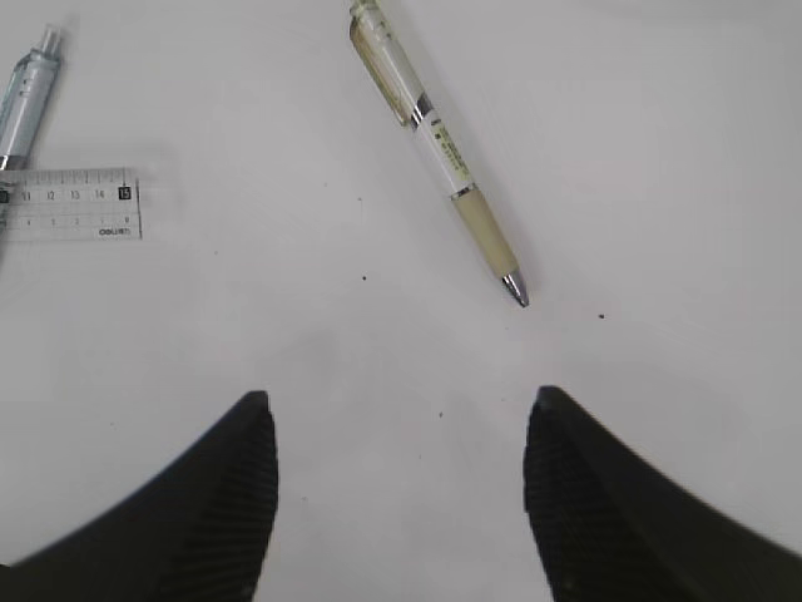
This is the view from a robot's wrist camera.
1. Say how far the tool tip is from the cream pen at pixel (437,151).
14.5 centimeters
